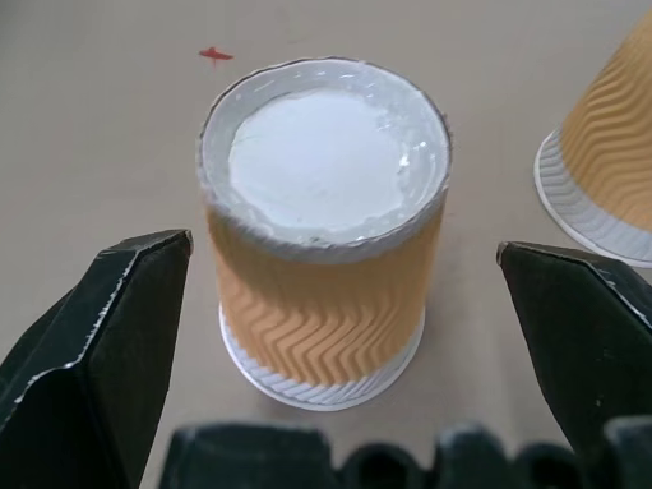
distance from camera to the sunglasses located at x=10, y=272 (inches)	Not visible.
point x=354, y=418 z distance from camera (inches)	6
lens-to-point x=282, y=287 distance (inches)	4
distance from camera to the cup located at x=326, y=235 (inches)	4
